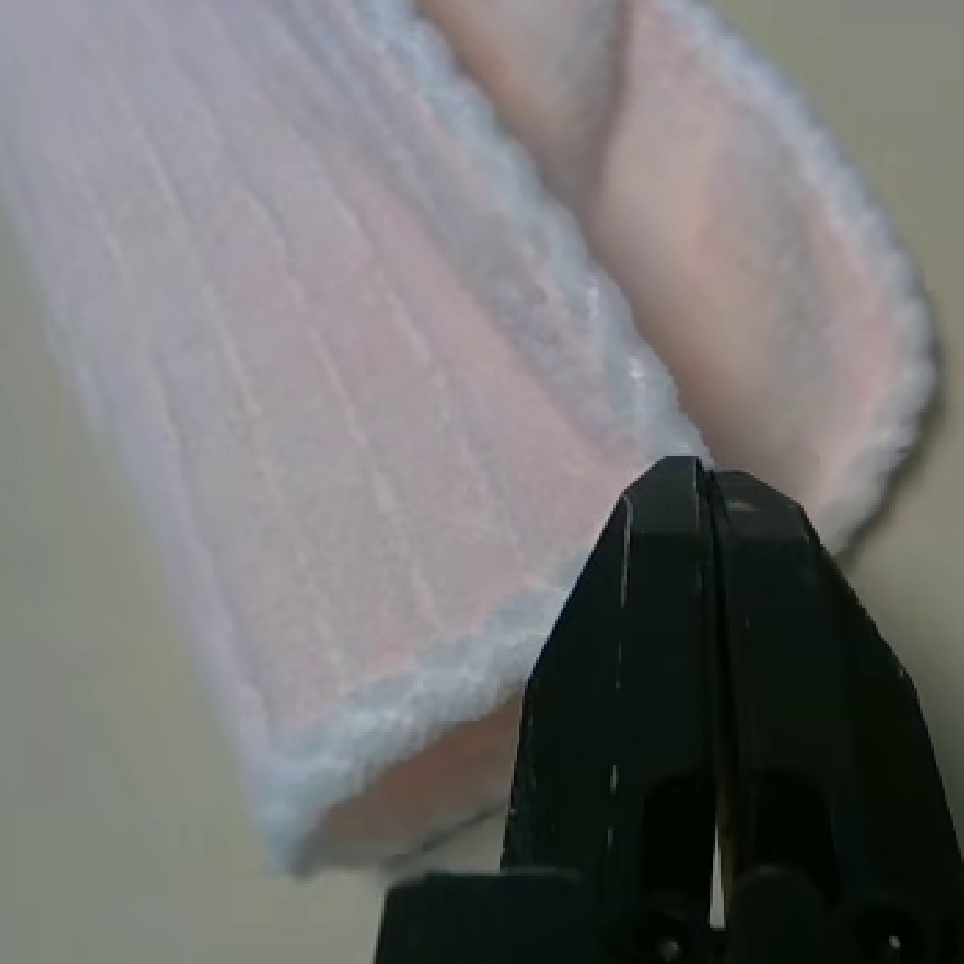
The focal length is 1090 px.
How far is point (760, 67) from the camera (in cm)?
18.4
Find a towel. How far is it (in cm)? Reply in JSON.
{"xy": [423, 225], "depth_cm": 17.3}
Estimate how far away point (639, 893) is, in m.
0.07
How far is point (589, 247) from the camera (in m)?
0.18
